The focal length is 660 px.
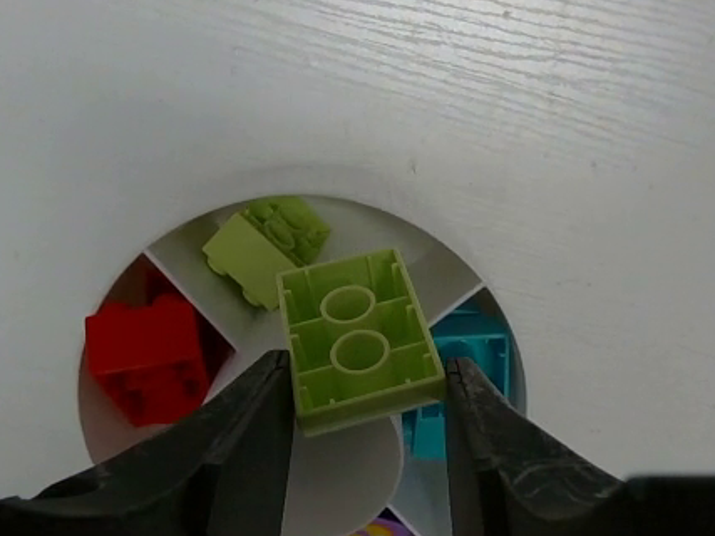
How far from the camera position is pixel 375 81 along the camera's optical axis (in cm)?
27.7

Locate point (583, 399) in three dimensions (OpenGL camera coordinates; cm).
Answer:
(11.1, -6.5, -31.5)

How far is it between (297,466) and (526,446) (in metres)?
0.12

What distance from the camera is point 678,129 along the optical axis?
279 millimetres

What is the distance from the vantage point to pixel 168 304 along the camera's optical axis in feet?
0.66

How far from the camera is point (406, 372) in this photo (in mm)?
149

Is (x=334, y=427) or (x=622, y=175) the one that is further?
(x=622, y=175)

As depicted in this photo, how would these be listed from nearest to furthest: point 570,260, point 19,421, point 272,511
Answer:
point 272,511 < point 570,260 < point 19,421

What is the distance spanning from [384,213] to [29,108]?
0.17 meters

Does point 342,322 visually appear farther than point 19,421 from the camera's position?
No

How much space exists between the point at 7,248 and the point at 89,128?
6.8cm

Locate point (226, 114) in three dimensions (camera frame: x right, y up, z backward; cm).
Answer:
(-5.4, 6.4, -28.2)

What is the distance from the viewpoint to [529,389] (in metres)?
0.31

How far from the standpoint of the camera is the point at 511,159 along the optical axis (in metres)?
0.28

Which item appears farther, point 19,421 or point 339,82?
point 19,421

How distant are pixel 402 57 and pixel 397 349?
0.541ft

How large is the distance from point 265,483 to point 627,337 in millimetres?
243

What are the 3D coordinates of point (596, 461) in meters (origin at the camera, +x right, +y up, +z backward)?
(0.122, -0.098, -0.324)

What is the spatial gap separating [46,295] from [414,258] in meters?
0.18

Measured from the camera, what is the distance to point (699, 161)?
0.28 metres

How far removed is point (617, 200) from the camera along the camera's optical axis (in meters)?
0.29

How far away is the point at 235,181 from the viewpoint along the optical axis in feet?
0.95

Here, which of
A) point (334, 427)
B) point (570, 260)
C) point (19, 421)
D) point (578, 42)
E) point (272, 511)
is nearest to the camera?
point (272, 511)
